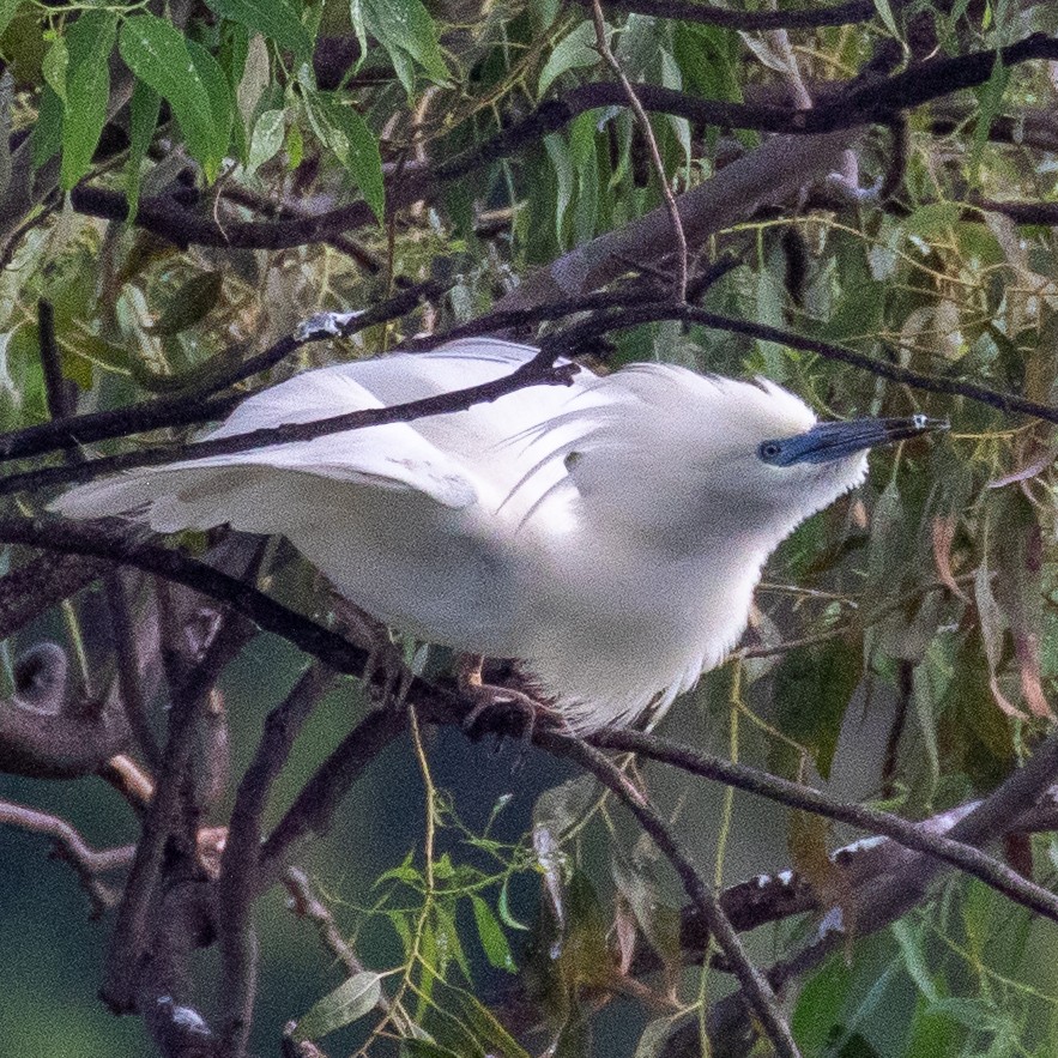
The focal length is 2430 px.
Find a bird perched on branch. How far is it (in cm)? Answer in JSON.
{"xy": [527, 513], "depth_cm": 121.0}
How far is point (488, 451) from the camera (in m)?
1.247
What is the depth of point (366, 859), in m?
1.646
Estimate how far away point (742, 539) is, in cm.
122.6
